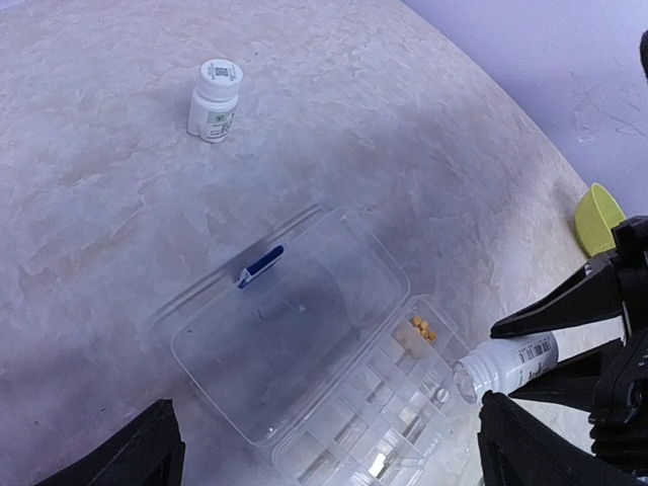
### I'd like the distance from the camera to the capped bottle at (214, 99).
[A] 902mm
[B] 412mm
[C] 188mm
[C]

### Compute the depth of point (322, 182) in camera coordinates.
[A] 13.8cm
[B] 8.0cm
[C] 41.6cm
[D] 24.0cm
[D]

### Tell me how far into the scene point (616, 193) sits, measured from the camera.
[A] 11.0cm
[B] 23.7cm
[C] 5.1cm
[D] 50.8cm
[D]

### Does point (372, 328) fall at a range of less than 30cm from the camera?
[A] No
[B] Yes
[B]

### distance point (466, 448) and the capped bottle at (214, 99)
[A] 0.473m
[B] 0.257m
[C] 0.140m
[B]

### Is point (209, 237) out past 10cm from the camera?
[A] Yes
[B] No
[A]

